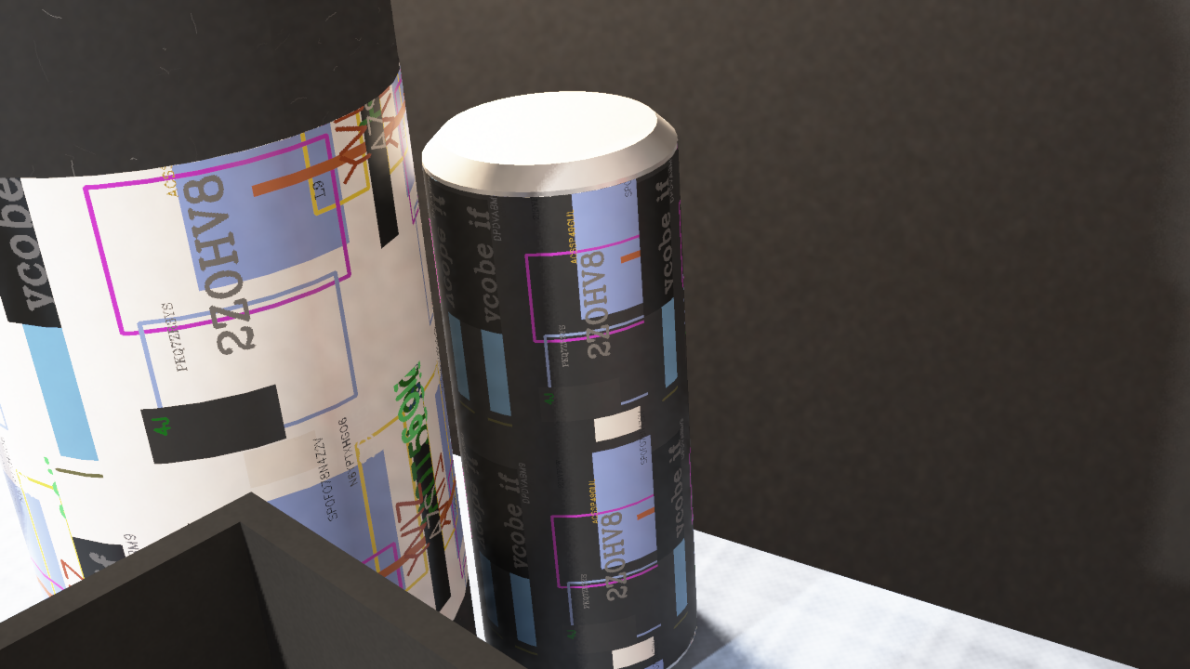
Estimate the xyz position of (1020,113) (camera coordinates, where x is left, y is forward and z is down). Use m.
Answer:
(-0.143, 0.462, -0.074)

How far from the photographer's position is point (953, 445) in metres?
0.53

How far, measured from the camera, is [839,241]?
0.52 m

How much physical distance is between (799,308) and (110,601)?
39.9 cm

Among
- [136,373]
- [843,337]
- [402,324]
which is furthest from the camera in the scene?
[843,337]

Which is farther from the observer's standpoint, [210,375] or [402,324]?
[402,324]

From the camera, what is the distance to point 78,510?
244 millimetres

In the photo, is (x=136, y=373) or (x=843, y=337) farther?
(x=843, y=337)

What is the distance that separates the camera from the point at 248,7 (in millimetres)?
210

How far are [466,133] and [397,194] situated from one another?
0.124ft

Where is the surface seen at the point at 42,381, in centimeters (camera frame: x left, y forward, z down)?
(9.3, 23.2, 0.8)

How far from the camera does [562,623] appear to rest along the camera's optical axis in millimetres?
310

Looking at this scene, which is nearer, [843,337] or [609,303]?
[609,303]

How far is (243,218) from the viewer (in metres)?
0.22

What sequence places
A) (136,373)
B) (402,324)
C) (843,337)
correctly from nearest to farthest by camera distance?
1. (136,373)
2. (402,324)
3. (843,337)

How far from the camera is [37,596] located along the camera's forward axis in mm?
374

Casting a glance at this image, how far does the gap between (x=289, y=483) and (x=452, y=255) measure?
0.196ft

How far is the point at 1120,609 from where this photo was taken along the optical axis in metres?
0.52

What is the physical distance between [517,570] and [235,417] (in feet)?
0.31

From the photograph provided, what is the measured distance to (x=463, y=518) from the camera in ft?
1.29

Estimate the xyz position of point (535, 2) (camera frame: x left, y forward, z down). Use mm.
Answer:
(24, 551, -134)

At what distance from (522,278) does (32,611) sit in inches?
4.78

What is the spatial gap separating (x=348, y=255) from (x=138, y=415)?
0.145 ft
